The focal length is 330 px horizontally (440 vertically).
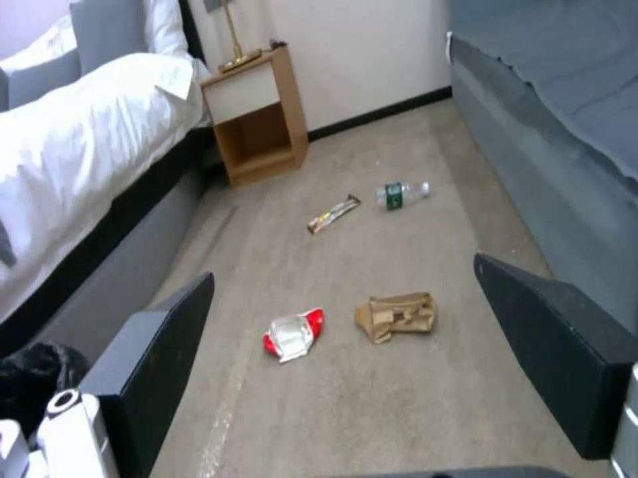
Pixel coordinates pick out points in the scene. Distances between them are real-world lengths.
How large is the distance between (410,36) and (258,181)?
967mm

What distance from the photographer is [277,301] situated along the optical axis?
95.1 cm

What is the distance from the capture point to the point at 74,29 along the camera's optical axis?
1.58 m

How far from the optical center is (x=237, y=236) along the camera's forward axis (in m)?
1.34

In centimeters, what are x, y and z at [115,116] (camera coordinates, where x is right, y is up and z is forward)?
(-69.6, 30.8, 112.0)

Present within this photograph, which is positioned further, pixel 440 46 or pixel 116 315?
pixel 440 46

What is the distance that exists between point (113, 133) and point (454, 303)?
1.11m

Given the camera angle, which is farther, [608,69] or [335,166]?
[335,166]

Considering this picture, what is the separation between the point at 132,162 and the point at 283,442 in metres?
0.92

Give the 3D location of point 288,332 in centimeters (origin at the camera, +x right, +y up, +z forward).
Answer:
(-7.1, -17.4, 78.7)

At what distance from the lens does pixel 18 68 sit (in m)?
1.70

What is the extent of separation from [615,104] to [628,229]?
0.17m

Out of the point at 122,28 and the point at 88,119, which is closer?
the point at 88,119

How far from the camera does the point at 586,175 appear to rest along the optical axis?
1.566 ft

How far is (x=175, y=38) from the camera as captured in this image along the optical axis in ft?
5.47

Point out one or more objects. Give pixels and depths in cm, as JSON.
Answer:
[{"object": "long wrapper", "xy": [333, 214], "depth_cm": 120.8}, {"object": "red-and-white wrapper", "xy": [292, 333], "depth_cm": 78.6}, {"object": "small bottle", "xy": [401, 194], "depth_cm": 108.5}, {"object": "brown paper", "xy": [397, 317], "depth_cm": 71.6}]

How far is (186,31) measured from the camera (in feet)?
5.77

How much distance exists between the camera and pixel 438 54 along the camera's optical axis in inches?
66.61
